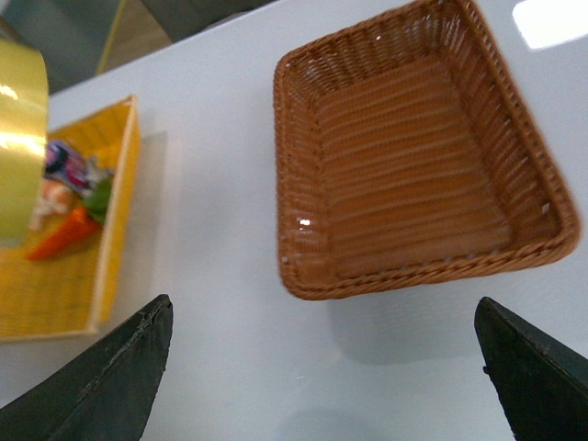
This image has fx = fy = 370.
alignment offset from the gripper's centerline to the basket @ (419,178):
right by 129 mm and down by 88 mm
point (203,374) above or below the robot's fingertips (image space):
below
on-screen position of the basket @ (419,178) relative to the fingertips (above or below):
above
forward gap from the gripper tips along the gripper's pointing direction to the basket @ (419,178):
299 mm
